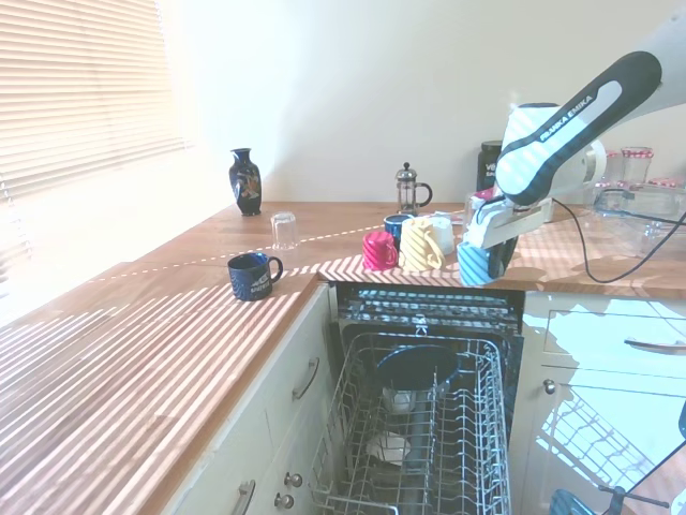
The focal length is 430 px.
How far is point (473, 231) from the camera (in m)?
0.80
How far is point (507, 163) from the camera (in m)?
0.64
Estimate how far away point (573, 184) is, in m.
0.65
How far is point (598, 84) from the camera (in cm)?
52.3
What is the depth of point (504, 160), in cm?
65.1
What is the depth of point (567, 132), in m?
0.56
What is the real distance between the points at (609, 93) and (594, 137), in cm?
5.5
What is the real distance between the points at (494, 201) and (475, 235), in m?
0.07
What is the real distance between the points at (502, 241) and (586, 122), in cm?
32.9
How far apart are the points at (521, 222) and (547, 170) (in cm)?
24.6
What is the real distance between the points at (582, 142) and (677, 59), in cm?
12.3
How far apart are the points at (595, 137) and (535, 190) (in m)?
0.10
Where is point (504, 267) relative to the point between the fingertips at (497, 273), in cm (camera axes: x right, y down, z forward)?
0.8, -1.2, -1.6
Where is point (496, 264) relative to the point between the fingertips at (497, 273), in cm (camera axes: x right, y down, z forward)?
-1.1, -1.9, -2.3
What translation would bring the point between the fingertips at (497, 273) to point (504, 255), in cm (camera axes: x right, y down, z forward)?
-0.1, -3.6, -3.9
